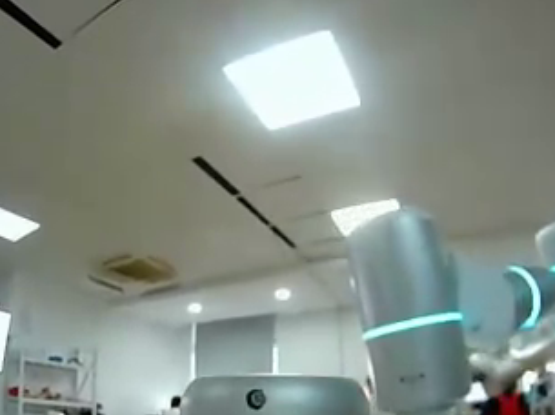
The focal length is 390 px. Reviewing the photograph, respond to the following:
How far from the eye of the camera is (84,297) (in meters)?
4.812

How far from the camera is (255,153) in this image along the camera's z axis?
271.4cm

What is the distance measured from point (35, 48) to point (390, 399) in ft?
7.408

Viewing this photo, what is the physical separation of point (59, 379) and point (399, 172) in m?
4.613

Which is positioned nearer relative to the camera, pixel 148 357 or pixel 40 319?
pixel 40 319

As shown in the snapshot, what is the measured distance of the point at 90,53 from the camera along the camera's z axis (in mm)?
1815

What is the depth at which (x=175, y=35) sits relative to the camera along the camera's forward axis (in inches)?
71.57

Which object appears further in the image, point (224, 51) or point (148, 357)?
point (148, 357)

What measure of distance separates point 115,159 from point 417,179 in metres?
2.298

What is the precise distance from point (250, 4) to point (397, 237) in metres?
1.721

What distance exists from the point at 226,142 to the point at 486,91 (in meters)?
1.723

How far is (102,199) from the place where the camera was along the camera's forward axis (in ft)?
9.939

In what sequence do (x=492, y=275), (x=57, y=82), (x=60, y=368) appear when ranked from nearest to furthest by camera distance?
(x=492, y=275) < (x=57, y=82) < (x=60, y=368)

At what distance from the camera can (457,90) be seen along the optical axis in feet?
6.993

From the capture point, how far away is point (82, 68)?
1887 mm

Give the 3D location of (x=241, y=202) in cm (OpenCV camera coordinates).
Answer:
(-30.2, -4.2, 323.0)

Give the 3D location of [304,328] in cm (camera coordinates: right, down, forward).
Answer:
(37.9, 165.8, 511.2)

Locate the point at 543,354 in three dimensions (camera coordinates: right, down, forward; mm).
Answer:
(1129, 545, 1258)

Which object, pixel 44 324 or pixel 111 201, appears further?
pixel 44 324

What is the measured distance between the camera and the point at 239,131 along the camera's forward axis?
2.502 meters

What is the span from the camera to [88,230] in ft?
11.289

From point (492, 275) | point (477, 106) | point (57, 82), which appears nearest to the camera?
point (492, 275)

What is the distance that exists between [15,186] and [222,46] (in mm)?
2107
